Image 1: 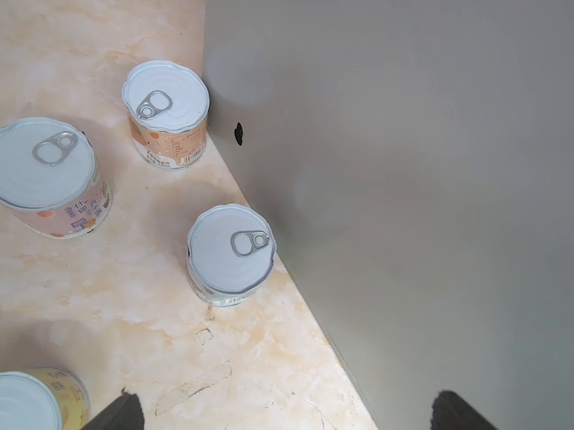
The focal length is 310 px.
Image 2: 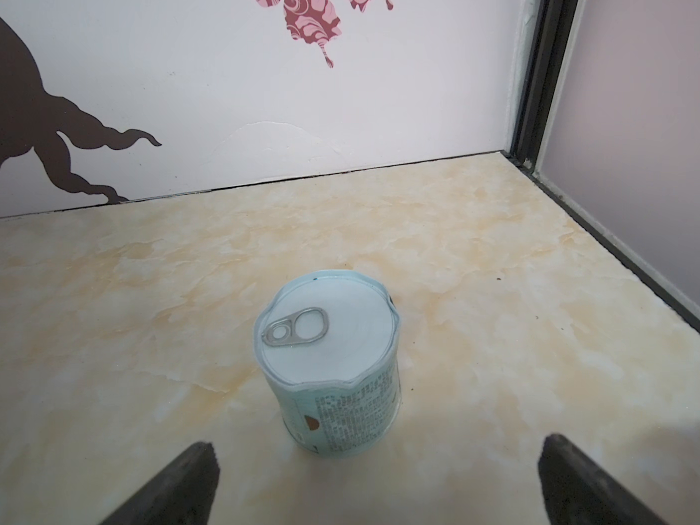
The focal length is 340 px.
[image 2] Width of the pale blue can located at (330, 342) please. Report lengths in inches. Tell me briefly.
Something like 2.5 inches.
